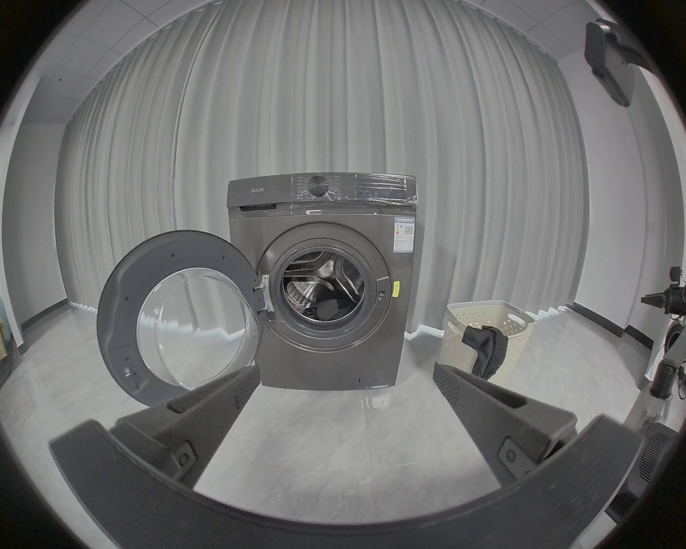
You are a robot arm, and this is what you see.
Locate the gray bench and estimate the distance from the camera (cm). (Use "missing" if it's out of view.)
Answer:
missing
Which of the spot at pixel column 455, row 174 and the spot at pixel column 435, row 297 is the camera farther from? Use a full sentence.
Answer:
Comparing the spot at pixel column 455, row 174 with the spot at pixel column 435, row 297, the object at greater depth is the spot at pixel column 435, row 297.
Camera-to-machine @ column 403, row 300 range? Use a full sentence. (Use "missing" if it's out of view.)
Answer:
The distance between the lens and the machine @ column 403, row 300 is 60.8 centimeters.
Is the distance from the camera to the spot at pixel column 208, row 250 greater than the distance to the spot at pixel column 462, row 178? Reply YES or NO.
Answer:
NO.
